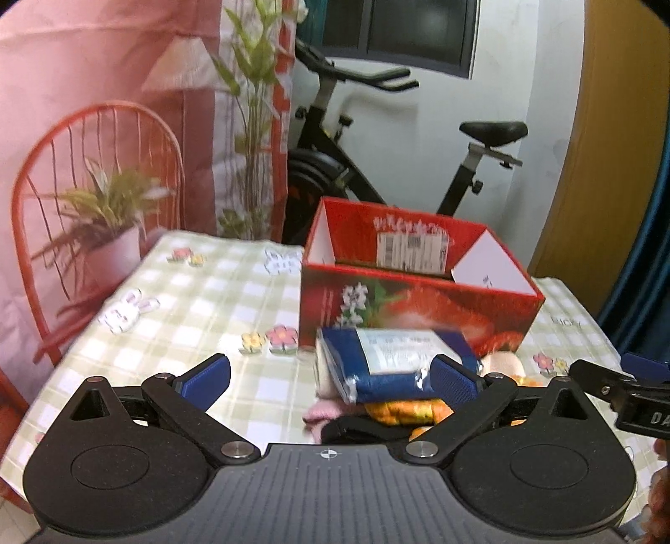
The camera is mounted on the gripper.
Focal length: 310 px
Input: Could you figure out which of the surface at (394, 90) and the surface at (572, 145) is farther away?
Output: the surface at (394, 90)
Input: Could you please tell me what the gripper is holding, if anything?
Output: It doesn't appear to be holding anything.
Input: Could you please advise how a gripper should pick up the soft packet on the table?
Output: Grip it gently by its sides.
Input: Which one is closer up, the blue packet at (390, 360) or the surface at (363, 302)?
Output: the blue packet at (390, 360)
Input: What's the depth of the surface at (199, 321) in this frame? Measure in centimetres. No need to be exact. Don't use digits.
Output: forty-two centimetres
Input: How far does the camera sit from the surface at (513, 116)? Measure in centimetres. No need to be exact. Don't use digits.
Output: one hundred three centimetres
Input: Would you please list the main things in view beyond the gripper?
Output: Table with checked cloth, open red box, blue and white packet, pile of small items, exercise bike, printed curtain, window.
